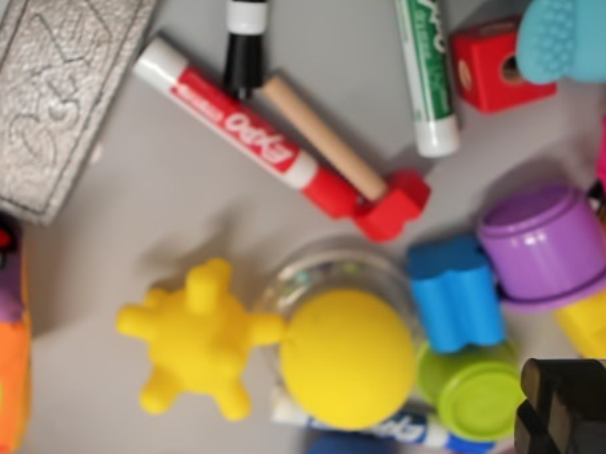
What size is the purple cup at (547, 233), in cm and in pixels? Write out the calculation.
Physical size ≈ 5.6 cm
Opposite edges: (531, 190), (573, 302)
Apparent size = sqrt((573 - 531)^2 + (302 - 190)^2) = 120 px
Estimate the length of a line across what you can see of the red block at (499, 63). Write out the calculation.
Physical size ≈ 3.7 cm
Opposite edges: (488, 24), (513, 107)
Apparent size = sqrt((513 - 488)^2 + (107 - 24)^2) = 87 px
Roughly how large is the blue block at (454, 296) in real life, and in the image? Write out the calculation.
Physical size ≈ 4.9 cm
Opposite edges: (442, 241), (466, 344)
Apparent size = sqrt((466 - 442)^2 + (344 - 241)^2) = 106 px
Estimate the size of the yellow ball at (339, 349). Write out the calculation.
Physical size ≈ 6.2 cm
Opposite edges: (299, 309), (398, 408)
Apparent size = sqrt((398 - 299)^2 + (408 - 309)^2) = 140 px
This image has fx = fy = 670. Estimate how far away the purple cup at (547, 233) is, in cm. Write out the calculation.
Depth = focal length * physical size / apparent size = 670 * 5.6 / 120 = 31.3 cm
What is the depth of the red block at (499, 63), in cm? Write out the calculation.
Depth = focal length * physical size / apparent size = 670 * 3.7 / 87 = 28.5 cm
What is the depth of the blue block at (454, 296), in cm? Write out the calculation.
Depth = focal length * physical size / apparent size = 670 * 4.9 / 106 = 31.0 cm
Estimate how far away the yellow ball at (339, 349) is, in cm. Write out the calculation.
Depth = focal length * physical size / apparent size = 670 * 6.2 / 140 = 29.7 cm
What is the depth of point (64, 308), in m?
0.34
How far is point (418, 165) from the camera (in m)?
0.32
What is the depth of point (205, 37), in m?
0.30
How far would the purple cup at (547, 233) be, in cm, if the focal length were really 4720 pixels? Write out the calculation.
Depth = focal length * physical size / apparent size = 4720 * 5.6 / 120 = 220.3 cm
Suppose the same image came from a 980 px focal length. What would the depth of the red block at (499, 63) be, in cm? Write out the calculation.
Depth = focal length * physical size / apparent size = 980 * 3.7 / 87 = 41.7 cm
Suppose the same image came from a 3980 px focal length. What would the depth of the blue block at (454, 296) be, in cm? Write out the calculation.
Depth = focal length * physical size / apparent size = 3980 * 4.9 / 106 = 184.0 cm
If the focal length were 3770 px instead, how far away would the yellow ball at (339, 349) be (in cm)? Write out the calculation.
Depth = focal length * physical size / apparent size = 3770 * 6.2 / 140 = 167.0 cm
